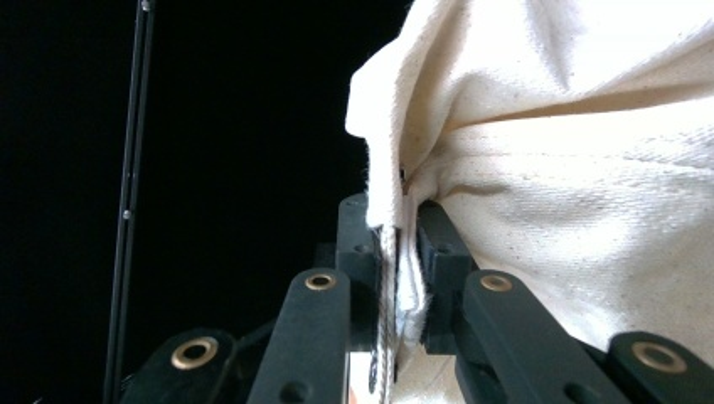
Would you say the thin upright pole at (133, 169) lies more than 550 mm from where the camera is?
Yes.
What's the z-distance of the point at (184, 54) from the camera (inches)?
It's about 37.0 in away.
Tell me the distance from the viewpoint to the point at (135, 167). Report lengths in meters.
0.950 m, roughly.
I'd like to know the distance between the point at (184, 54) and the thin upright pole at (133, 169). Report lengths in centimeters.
About 32.5 cm.
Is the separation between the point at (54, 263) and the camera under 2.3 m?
Yes.
